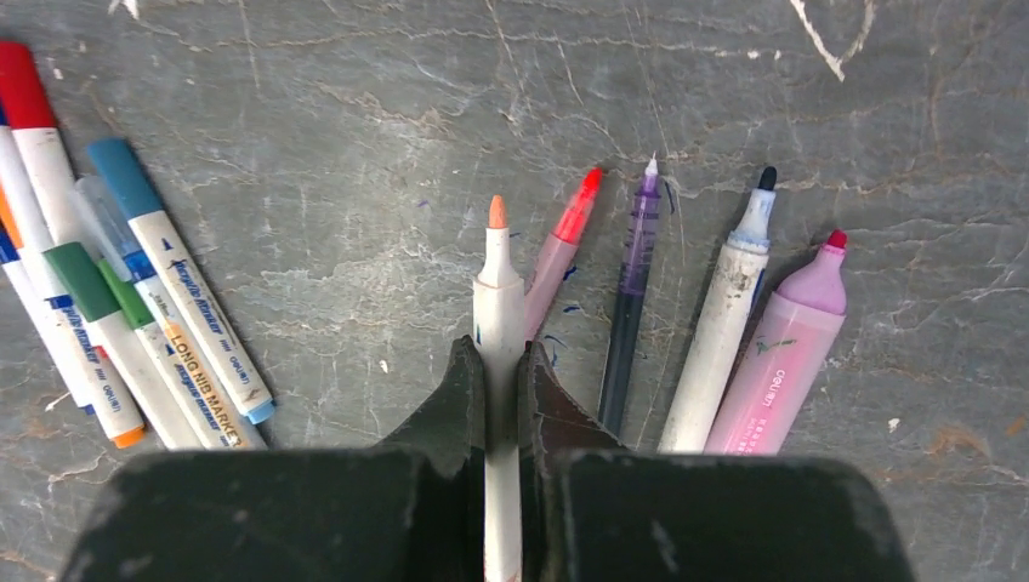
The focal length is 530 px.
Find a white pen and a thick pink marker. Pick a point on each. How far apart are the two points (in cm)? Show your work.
White pen: at (115, 163), depth ≈ 19.4 cm
Thick pink marker: at (802, 320), depth ≈ 16.8 cm
Difference across the image ≈ 24.8 cm
Depth difference = 19.4 - 16.8 = 2.6 cm
Distance = √(difference across the image² + depth difference²) = √(24.8² + 2.6²) = 24.9 cm
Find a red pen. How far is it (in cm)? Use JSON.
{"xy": [558, 249], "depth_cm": 17.5}
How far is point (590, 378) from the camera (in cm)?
19.9
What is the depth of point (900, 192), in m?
0.166
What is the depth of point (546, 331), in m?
0.196
